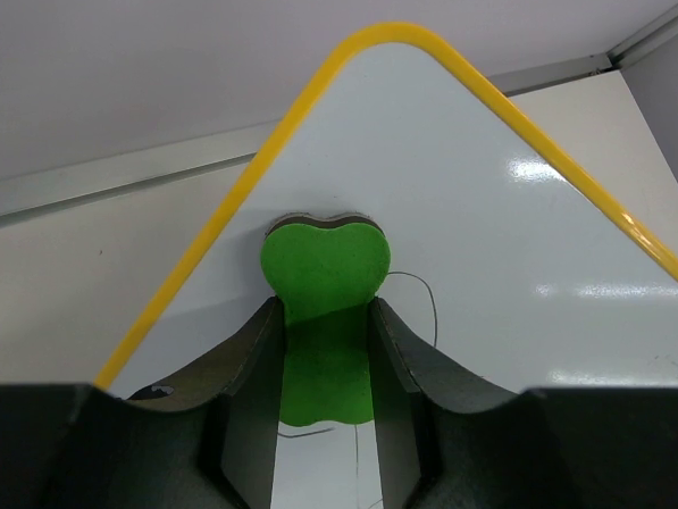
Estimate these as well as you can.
**Question:** How far into the scene is the green eraser seen at column 321, row 260, counting from the camera? Tell me briefly.
**Answer:** Depth: 13.1cm.

**Question:** How far into the scene is the spot at column 28, row 407, counting from the camera? Tell me briefly.
**Answer:** Somewhere near 3.3cm.

**Question:** Need the closer of the spot at column 542, row 373 and the spot at column 353, row 201 to the camera. Tell me briefly.
**Answer:** Looks like the spot at column 353, row 201.

**Question:** What's the length of the vector from the spot at column 76, row 10 to the green eraser seen at column 321, row 260? Tell me briefly.
**Answer:** Roughly 13.5cm in a straight line.

